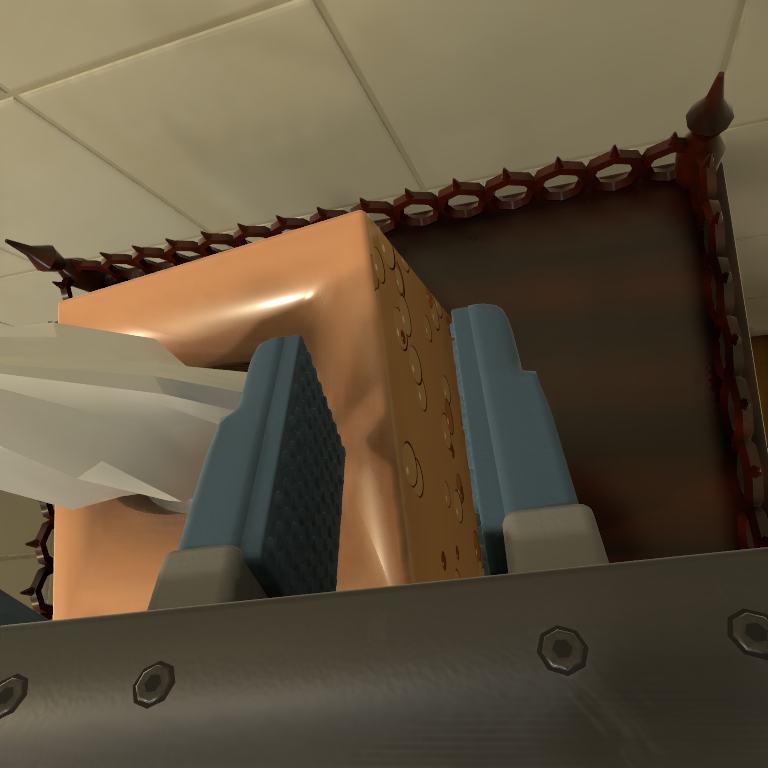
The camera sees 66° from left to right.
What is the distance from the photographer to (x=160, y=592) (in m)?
0.08

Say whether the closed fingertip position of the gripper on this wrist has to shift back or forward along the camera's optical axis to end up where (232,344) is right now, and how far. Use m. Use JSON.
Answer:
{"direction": "forward", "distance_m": 0.043}

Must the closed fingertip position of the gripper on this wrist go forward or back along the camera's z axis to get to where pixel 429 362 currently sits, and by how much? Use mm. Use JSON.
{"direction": "forward", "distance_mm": 76}

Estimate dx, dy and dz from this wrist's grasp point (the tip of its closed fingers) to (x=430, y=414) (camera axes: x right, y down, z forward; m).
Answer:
(0.013, 0.009, 0.063)

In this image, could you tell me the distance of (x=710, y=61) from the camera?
338 millimetres

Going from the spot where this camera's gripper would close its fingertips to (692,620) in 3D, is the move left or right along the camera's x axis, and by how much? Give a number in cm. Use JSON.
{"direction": "right", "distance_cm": 2.8}

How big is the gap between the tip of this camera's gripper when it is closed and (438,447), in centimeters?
7.0

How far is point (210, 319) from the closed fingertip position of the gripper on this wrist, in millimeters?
75

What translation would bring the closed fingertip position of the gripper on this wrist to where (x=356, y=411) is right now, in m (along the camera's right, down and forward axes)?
(-0.009, 0.006, 0.025)

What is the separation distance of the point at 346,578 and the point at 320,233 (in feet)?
0.31

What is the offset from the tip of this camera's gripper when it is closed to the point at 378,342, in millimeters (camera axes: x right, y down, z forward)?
(-3, -12, 28)

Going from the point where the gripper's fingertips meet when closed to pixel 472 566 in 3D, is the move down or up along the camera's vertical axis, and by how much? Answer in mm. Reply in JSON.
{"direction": "down", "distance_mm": 64}

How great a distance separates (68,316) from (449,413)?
0.14 metres

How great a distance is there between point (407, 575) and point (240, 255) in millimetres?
105

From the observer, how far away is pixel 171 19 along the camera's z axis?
0.30 metres

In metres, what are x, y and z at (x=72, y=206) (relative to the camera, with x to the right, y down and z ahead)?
(-0.254, -0.145, 0.482)

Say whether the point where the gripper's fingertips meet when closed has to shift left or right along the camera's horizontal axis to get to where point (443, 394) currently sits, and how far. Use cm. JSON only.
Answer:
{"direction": "right", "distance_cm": 2.0}

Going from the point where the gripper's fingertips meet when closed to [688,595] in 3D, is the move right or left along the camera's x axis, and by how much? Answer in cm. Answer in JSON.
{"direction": "right", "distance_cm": 2.9}

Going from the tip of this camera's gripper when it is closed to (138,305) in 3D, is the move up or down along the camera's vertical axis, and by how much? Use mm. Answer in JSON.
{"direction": "up", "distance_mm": 26}

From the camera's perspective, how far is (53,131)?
388 mm
